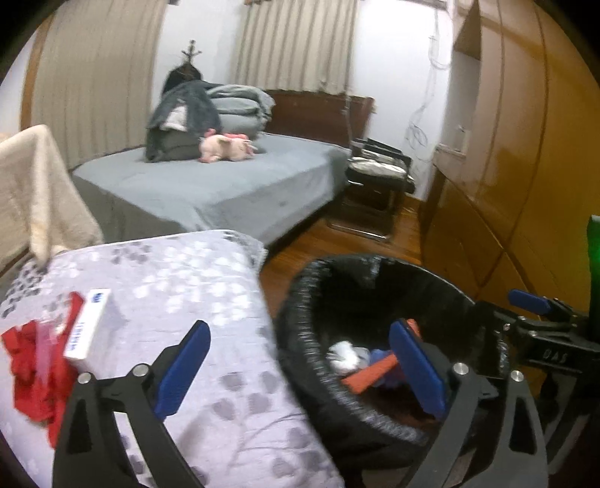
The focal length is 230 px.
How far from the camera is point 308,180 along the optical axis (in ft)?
4.219

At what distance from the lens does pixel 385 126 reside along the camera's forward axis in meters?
1.939

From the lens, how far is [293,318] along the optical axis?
0.249 meters

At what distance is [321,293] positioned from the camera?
304mm

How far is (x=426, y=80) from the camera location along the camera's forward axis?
1.518m

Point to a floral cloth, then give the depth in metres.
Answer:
(169, 278), 0.309 metres

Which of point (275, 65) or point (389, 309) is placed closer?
point (389, 309)

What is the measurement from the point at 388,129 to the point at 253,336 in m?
2.370

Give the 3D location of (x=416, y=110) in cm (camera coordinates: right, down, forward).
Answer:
(115.1, -143.4, 172.9)

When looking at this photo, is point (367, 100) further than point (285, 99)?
No

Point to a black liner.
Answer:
(300, 338)

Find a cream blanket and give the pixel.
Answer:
(30, 195)

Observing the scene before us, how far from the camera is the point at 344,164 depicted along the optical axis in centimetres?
181.4

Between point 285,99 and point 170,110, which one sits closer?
point 170,110

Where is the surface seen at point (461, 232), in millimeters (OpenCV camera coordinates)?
(679, -98, 790)

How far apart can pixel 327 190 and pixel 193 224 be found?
1137 millimetres

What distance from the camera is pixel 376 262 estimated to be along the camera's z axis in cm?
38.2

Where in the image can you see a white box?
(88, 325)

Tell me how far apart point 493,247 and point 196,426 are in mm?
747

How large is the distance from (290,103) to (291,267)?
1.986 meters

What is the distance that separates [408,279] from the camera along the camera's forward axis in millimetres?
394
